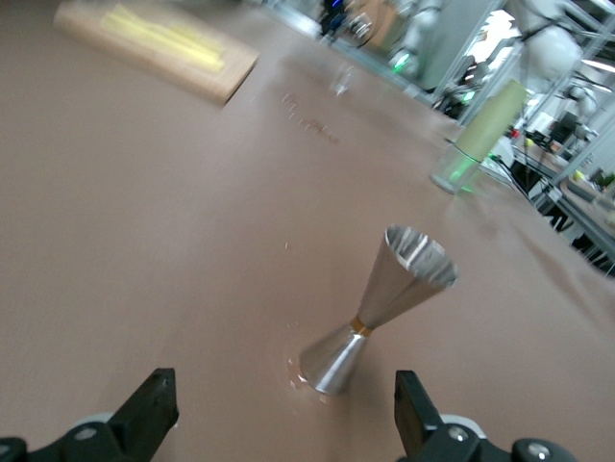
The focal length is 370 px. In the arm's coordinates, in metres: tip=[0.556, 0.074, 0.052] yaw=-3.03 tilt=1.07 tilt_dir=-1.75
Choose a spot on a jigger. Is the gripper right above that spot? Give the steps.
Jigger: pixel (375, 308)
Spot straight below the gripper: (238, 435)
Gap right in the picture ≈ 0.054 m
Gap up in the picture ≈ 0.057 m
Picture right, in the arm's axes = (cos(yaw), sin(yaw)) = (cos(-3.03), sin(-3.03)) = (-0.994, -0.111)
Picture up, in the arm's axes = (-sin(yaw), cos(yaw)) = (0.111, -0.994)
Move = gap right · picture right + gap up · picture up = 0.054 · (-0.994, -0.111) + 0.057 · (0.111, -0.994) = (-0.047, -0.063) m
Goal = tip + move = (0.556, 0.074) + (-0.047, -0.063) = (0.509, 0.011) m
Length of the move = √((-0.047)² + (-0.063)²) = 0.079 m
Lined up (within 0.02 m)? 0.079 ≥ 0.02, so no
